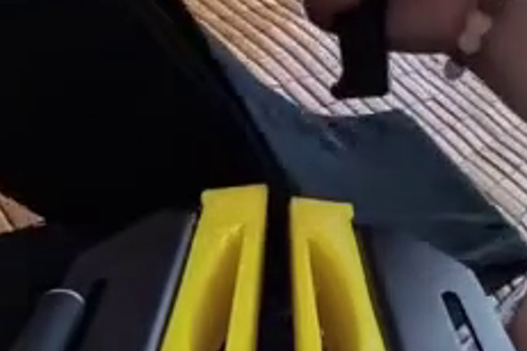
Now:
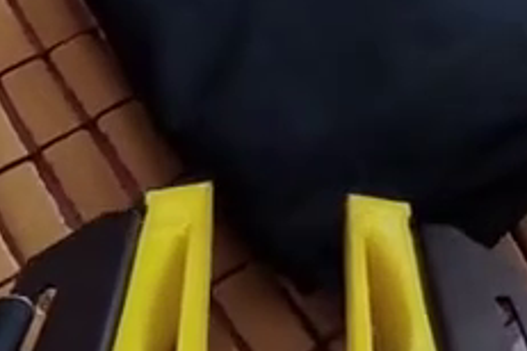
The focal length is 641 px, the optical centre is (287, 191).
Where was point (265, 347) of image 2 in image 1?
out of view
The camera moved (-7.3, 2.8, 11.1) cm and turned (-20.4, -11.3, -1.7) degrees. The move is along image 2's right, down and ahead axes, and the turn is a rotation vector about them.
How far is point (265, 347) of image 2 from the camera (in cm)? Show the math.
In image 1: out of view, so can't triangulate
Depth ≈ 24.4 cm
